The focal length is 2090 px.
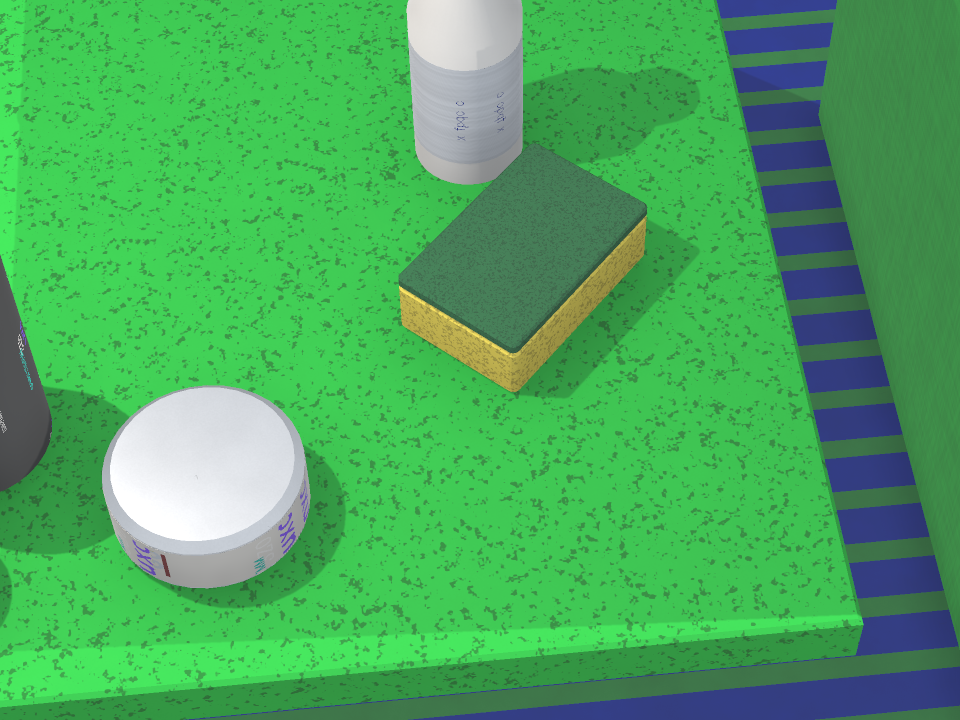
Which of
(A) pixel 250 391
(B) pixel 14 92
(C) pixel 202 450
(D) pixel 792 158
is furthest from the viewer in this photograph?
(D) pixel 792 158

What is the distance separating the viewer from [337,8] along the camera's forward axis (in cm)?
107.9

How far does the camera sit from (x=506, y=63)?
37.44 inches

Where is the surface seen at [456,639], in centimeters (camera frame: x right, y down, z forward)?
(-1.0, 11.5, 85.9)

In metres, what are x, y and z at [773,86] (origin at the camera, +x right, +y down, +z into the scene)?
(0.282, -0.263, 2.006)

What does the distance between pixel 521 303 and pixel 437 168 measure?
0.382ft

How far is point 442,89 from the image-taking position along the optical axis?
957 millimetres

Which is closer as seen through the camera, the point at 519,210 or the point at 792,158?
the point at 519,210

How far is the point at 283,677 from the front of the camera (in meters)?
0.85

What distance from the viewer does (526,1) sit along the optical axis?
1.08 meters

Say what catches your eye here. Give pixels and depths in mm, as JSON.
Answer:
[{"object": "sponge", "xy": [522, 266], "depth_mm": 929}]

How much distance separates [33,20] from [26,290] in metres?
0.18

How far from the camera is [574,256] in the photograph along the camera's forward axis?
932mm

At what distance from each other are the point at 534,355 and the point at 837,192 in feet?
3.47

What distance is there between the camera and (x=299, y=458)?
0.87m

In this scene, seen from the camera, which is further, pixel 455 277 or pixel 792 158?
pixel 792 158

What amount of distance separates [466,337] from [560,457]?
0.07m

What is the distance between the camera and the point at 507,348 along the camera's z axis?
90.6 cm
